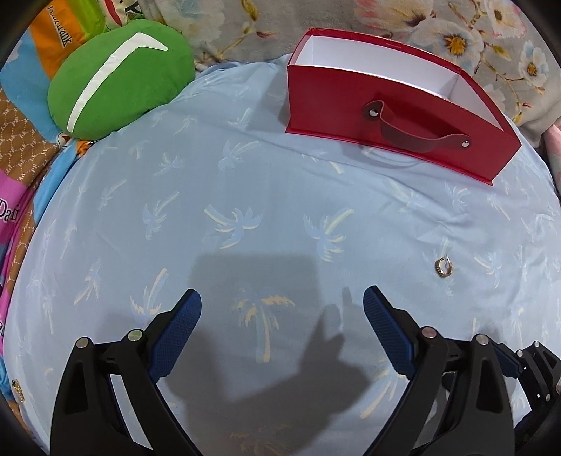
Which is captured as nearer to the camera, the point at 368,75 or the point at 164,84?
the point at 368,75

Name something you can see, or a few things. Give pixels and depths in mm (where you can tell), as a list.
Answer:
- red box (392,116): 185 mm
- grey floral blanket (455,31)
- green round cushion (119,70)

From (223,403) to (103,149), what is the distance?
42.2cm

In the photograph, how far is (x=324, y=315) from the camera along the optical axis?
13.4cm

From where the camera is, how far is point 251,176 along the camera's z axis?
206mm

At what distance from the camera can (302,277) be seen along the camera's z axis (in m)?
0.149

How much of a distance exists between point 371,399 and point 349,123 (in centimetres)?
26.3

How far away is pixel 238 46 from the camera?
1.197 ft

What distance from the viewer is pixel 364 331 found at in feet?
0.412

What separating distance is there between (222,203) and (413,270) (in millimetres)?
173

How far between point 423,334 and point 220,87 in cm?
43.8

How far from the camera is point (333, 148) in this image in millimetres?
230

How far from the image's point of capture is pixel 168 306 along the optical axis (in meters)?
0.138

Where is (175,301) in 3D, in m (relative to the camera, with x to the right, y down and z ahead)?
(-0.078, 0.055, 0.140)

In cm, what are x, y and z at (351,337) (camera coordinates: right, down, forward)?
(4.7, 7.2, 12.4)

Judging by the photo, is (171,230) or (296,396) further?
(171,230)

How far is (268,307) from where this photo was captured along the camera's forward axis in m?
0.139

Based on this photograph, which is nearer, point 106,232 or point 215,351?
point 215,351
